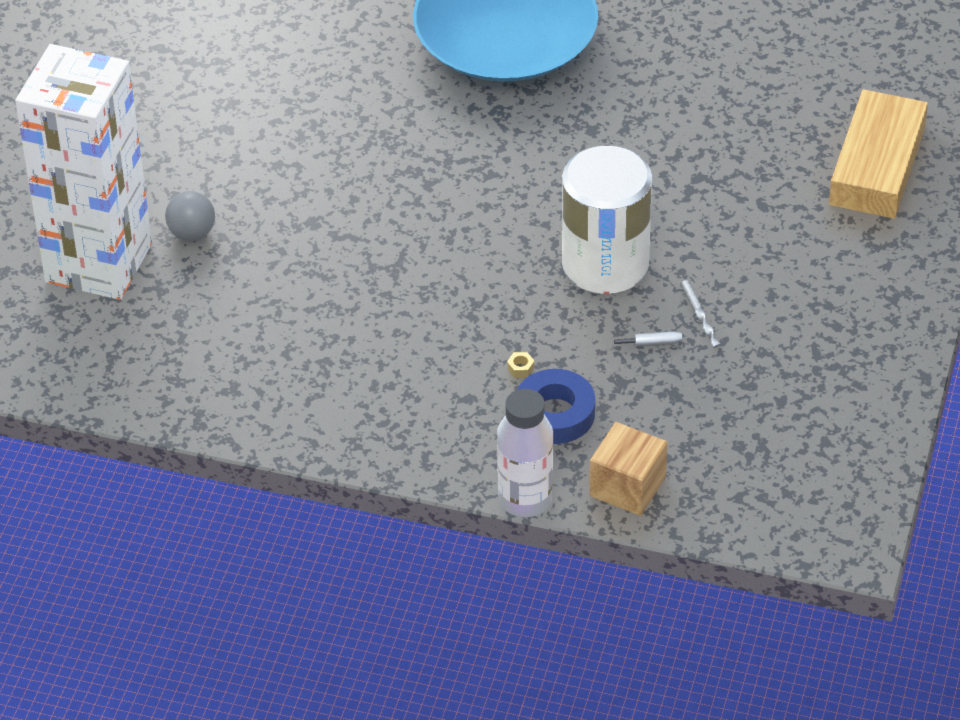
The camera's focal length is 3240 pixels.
range the box located at (85, 170) to the bottle located at (525, 455) (meters):
0.44
the box located at (85, 170) observed depth (meters):
2.63
pixel (458, 57) depth value (meters):
2.92
pixel (207, 24) camera distance (meters):
2.97
pixel (207, 24) to the ball located at (190, 216) dist (meters):
0.29
pixel (26, 683)-pixel (559, 388) closer to camera:
pixel (559, 388)
distance from camera to the ball located at (190, 216) (meters):
2.75
the bottle located at (525, 455) distance from viewpoint (meters):
2.52
